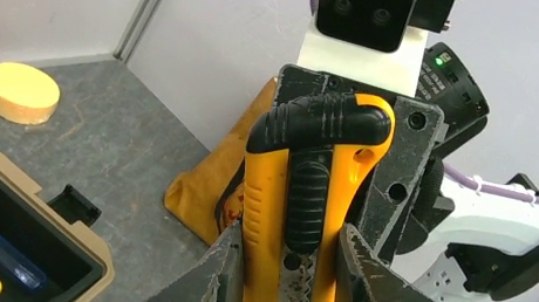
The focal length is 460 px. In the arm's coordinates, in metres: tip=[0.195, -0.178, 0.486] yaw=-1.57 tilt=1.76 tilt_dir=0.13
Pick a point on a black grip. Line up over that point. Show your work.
Black grip: pixel (308, 204)
Spot straight below the gripper: (291, 232)
Error right in the image ≈ -0.010 m, ignoring height (the point only appears right of the landing spot because of the viewpoint)
Error up in the image ≈ -0.014 m, ignoring height (the point only appears above the landing spot because of the viewpoint)
Image right, in the arm's axes = (cos(yaw), sin(yaw)) = (cos(-1.57), sin(-1.57)) = (0.001, -1.000)
Image up, in the arm's axes = (-sin(yaw), cos(yaw)) = (1.000, 0.001)
Move = error right × image right + error up × image up = -0.010 × (0.001, -1.000) + (-0.014) × (1.000, 0.001) = (-0.014, 0.010) m
New position = tip + move = (0.195, -0.178) + (-0.014, 0.010) = (0.181, -0.168) m
Length of the move = √((-0.014)² + 0.010²) = 0.017 m
Already lined up (within 0.02 m)? 0.017 < 0.02, so yes
